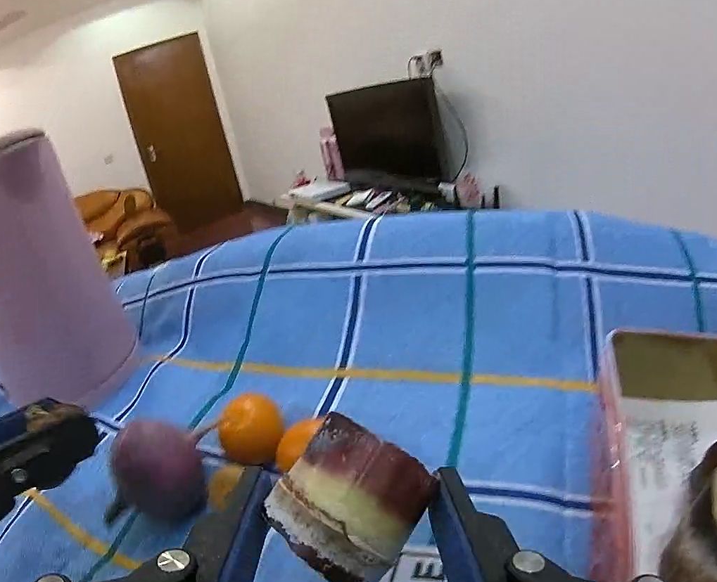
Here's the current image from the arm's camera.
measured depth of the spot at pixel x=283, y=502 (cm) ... 9.0
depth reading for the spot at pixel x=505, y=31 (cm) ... 126.8
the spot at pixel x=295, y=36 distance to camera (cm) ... 242.3
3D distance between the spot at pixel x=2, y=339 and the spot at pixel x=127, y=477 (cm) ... 19.5
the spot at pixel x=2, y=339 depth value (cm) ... 25.1
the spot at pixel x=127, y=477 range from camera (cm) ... 16.8
